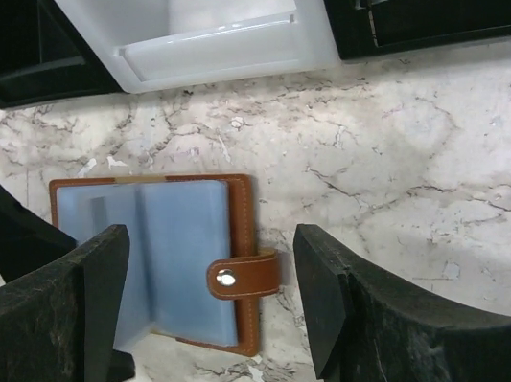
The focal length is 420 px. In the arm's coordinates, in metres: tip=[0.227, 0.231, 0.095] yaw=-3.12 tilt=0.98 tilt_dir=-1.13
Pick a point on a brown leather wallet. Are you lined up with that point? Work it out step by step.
Brown leather wallet: at (252, 267)
Spot straight below the gripper: (297, 213)
Offset right in the picture ≈ -0.016 m
Offset up in the picture ≈ -0.027 m
Picture right, in the arm's axes = (cos(yaw), sin(yaw)) = (cos(-3.12), sin(-3.12)) = (-1.000, -0.022)
Picture up, in the arm's axes = (-sin(yaw), cos(yaw)) = (0.022, -1.000)
Move = offset right × picture right + offset up × picture up = -0.016 × (-1.000, -0.022) + (-0.027) × (0.022, -1.000) = (0.015, 0.027) m
New position = tip + move = (0.227, 0.231) + (0.015, 0.027) = (0.242, 0.258) m
Distance to move = √(0.015² + 0.027²) = 0.031 m
Lined up (within 0.02 m)? 0.031 ≥ 0.02, so no
